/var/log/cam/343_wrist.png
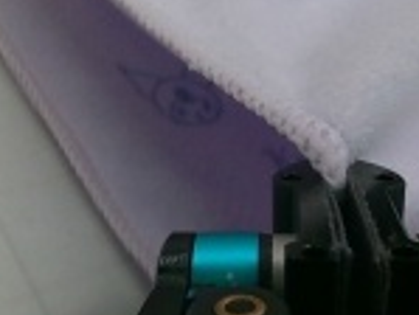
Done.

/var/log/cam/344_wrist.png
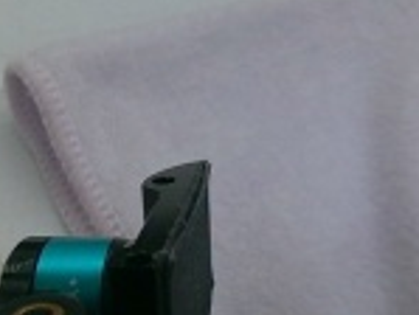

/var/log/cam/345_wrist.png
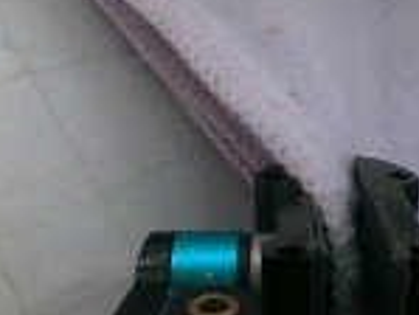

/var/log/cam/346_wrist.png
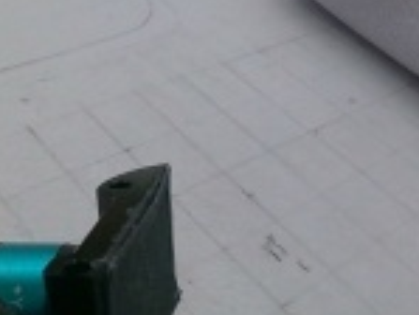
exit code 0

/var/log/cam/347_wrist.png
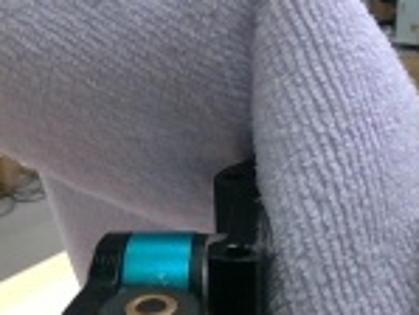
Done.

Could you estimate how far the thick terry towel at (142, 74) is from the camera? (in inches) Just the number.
4.4
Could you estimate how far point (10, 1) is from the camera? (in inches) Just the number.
3.8
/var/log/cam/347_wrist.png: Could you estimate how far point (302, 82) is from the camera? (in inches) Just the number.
3.3
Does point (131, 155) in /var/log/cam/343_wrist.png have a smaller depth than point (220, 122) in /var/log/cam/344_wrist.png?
yes
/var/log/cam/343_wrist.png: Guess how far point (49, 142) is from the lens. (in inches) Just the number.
5.8
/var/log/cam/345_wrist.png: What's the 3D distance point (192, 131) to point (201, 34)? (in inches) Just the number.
0.7
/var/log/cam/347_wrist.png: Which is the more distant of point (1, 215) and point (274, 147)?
point (1, 215)
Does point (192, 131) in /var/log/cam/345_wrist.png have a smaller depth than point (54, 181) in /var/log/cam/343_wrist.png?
yes
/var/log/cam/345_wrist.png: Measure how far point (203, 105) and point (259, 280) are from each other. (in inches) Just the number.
1.6
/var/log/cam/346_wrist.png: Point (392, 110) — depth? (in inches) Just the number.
8.9
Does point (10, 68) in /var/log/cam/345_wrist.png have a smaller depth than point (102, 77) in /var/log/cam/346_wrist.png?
yes
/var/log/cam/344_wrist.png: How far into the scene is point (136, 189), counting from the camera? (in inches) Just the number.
6.1
